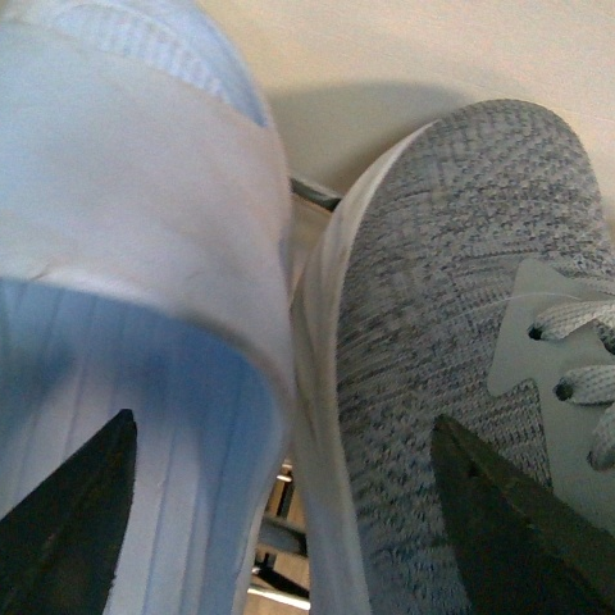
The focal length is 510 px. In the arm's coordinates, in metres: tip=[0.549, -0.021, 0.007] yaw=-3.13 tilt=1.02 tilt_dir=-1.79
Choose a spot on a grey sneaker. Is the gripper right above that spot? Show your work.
Grey sneaker: pixel (468, 294)
Spot straight below the gripper: (252, 446)
Gap right in the picture ≈ 0.043 m
Gap up in the picture ≈ 0.034 m
Picture right, in the arm's axes = (cos(yaw), sin(yaw)) = (cos(-3.13), sin(-3.13)) = (-1.000, -0.012)
Picture up, in the arm's axes = (-sin(yaw), cos(yaw)) = (0.012, -1.000)
Move = gap right × picture right + gap up × picture up = 0.043 × (-1.000, -0.012) + 0.034 × (0.012, -1.000) = (-0.043, -0.035) m
Target = tip + move = (0.549, -0.021) + (-0.043, -0.035) = (0.506, -0.056) m
Length of the move = √((-0.043)² + (-0.035)²) = 0.055 m
Lined up (within 0.02 m)? 0.055 ≥ 0.02, so no
